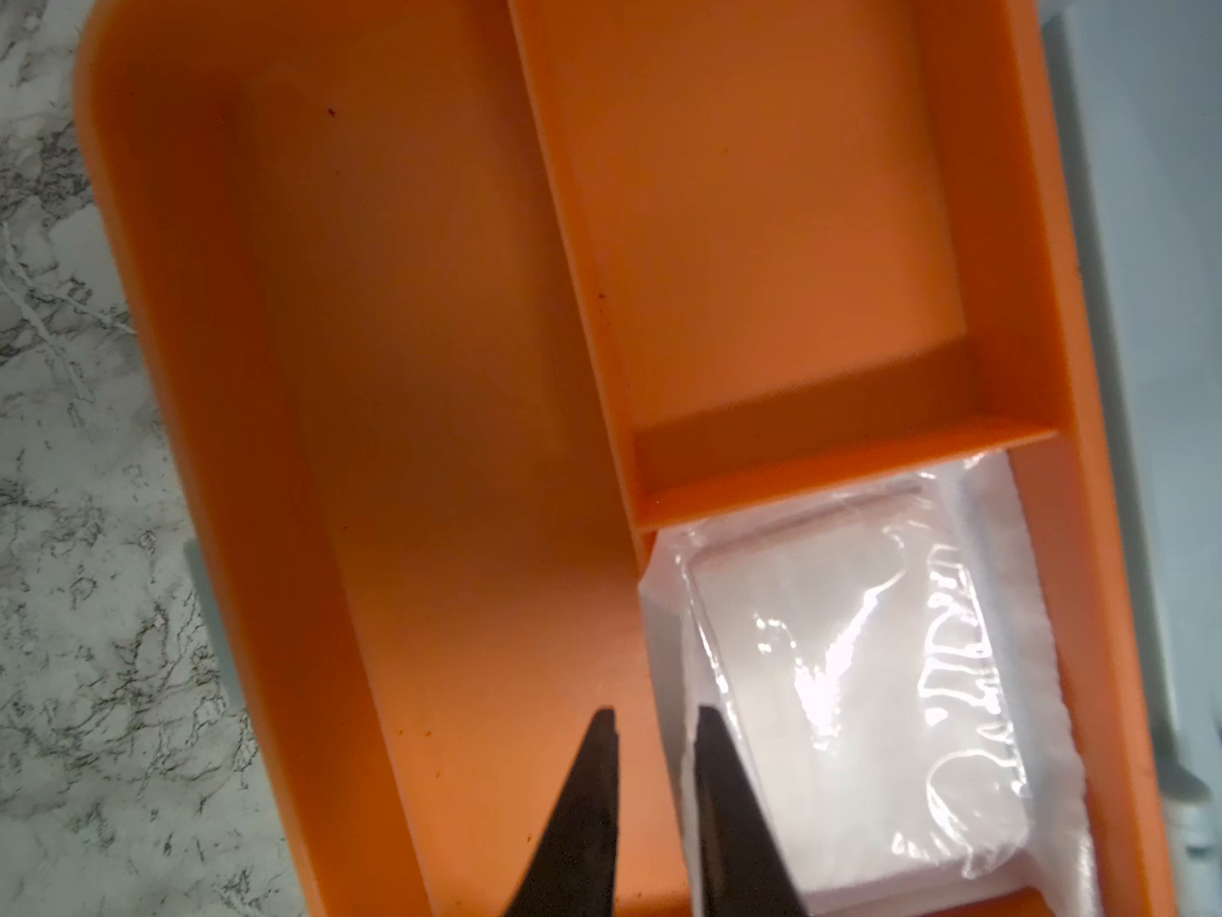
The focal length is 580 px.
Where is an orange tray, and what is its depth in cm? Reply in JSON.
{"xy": [581, 195], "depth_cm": 11.7}
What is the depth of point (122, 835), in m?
0.264
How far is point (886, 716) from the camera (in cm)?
12.0
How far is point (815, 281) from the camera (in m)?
0.116
